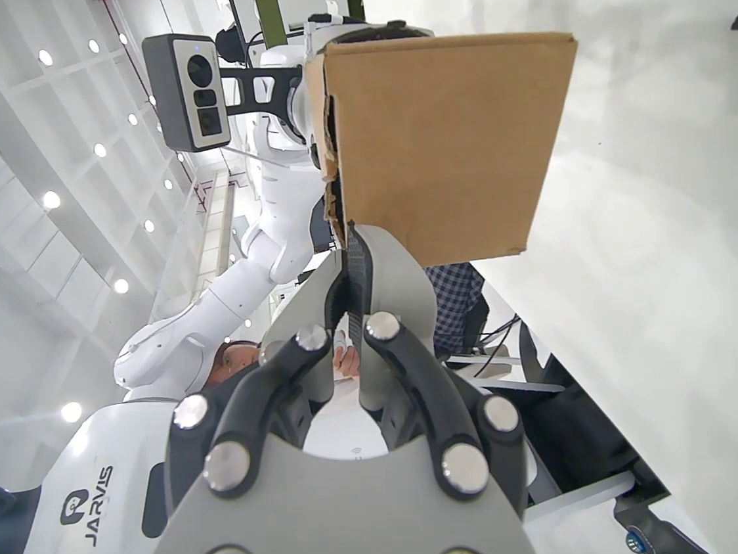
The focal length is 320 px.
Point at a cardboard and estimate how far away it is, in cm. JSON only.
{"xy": [436, 133], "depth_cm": 10.7}
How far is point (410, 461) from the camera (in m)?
0.059
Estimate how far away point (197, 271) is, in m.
5.834
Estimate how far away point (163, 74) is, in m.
0.178
